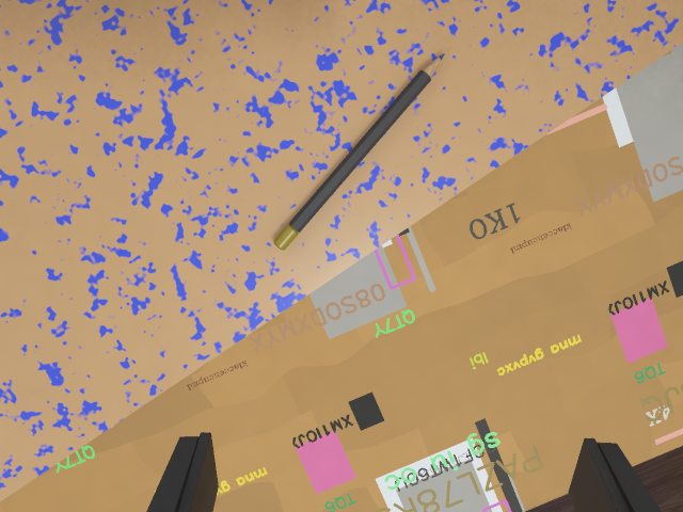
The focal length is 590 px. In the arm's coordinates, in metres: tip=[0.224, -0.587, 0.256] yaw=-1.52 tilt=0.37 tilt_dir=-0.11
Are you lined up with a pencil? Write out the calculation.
Pencil: at (356, 155)
Where the gripper would land: (336, 258)
Error right in the picture ≈ 0.010 m
Error up in the picture ≈ 0.061 m
Picture right, in the arm's axes = (cos(yaw), sin(yaw)) = (cos(-1.52), sin(-1.52)) = (0.051, -0.999)
Picture up, in the arm's axes = (-sin(yaw), cos(yaw)) = (0.999, 0.051)
Move = error right * picture right + error up * picture up = 0.010 * (0.051, -0.999) + 0.061 * (0.999, 0.051) = (0.061, -0.007) m
New position = tip + move = (0.224, -0.587) + (0.061, -0.007) = (0.285, -0.594) m
Distance to move = sqrt(0.061^2 + (-0.007)^2) = 0.061 m
Lined up (within 0.02 m)? 0.061 >= 0.02, so no
